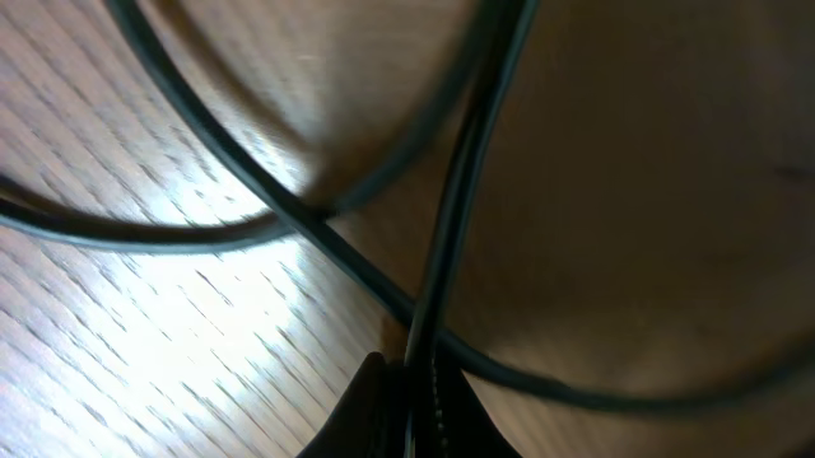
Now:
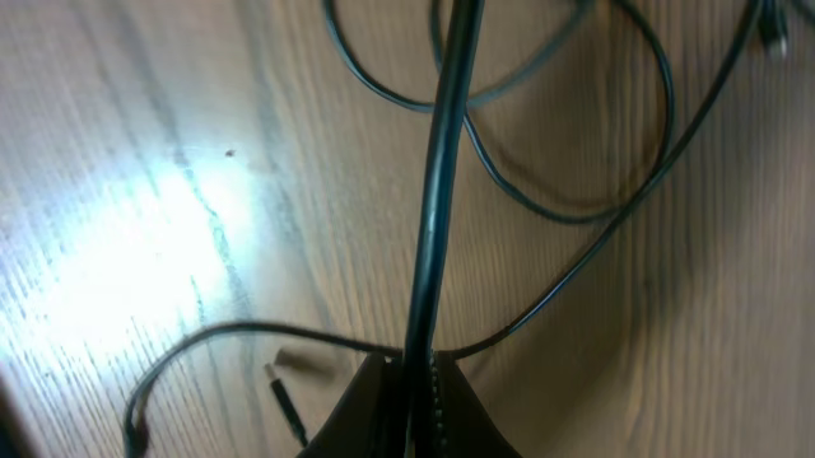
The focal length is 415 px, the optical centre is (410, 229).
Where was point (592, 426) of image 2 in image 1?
out of view
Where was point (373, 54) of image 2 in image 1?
[50, 151]
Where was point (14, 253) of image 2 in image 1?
out of view
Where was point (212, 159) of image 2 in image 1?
out of view
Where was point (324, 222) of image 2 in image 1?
out of view
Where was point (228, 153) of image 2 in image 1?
out of view
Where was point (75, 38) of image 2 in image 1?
out of view
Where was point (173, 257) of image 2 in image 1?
out of view
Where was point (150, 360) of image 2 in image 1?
out of view
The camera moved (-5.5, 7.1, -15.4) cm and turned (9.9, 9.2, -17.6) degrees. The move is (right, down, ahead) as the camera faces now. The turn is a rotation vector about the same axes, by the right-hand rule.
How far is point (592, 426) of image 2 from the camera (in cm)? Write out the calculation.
Match in image 1: out of view, so can't triangulate
Depth by eye ≈ 29.9 cm
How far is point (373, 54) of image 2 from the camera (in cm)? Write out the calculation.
Match in image 1: (50, 151)
Lens distortion: small
With the camera's turn undone = (50, 151) rotated by (-9.9, -9.2, 17.6) degrees = (-28, 88)
Disparity in x = -28 - 373 = -401 px
Pixels from centre = -28 - 410 = -438 px
Depth = (focal length × move right - pixels from centre × move ahead) / disparity = (415 × (-5.5) - (-438) × (-15.4)) / (-401) = (-2282.5 - 6745.2) / (-401) = -9027.7 / (-401) = 22.5 cm
